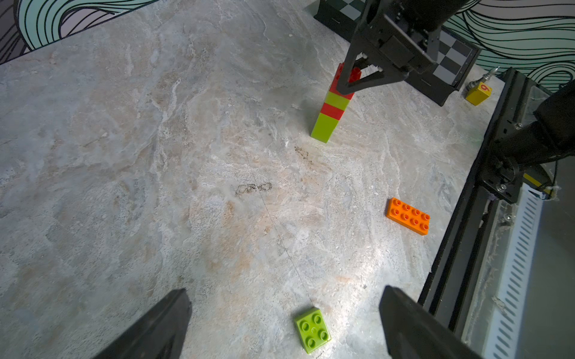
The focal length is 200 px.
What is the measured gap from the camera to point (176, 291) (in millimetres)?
90

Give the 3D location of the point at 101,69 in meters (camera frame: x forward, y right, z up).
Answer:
(0.350, -0.317, 0.185)

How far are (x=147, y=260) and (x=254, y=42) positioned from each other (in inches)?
16.74

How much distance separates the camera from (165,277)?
0.249m

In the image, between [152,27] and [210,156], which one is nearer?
[210,156]

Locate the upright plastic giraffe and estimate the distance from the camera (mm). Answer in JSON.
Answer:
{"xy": [330, 115], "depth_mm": 301}

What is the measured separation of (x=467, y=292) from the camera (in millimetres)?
288

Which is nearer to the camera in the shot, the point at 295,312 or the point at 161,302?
the point at 161,302

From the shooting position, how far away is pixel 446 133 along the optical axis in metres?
0.406

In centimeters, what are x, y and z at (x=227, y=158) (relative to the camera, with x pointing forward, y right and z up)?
(31.9, -8.9, 3.6)

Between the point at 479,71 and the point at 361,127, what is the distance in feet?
1.308

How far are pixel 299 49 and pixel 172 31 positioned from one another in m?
0.261

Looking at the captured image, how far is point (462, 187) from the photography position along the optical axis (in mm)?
368

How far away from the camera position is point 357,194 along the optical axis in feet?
1.068

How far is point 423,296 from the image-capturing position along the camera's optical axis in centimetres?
28.2

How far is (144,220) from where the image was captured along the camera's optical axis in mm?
269

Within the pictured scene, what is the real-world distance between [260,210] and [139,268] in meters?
0.163

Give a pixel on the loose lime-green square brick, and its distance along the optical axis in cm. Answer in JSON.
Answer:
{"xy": [313, 329], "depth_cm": 24.3}
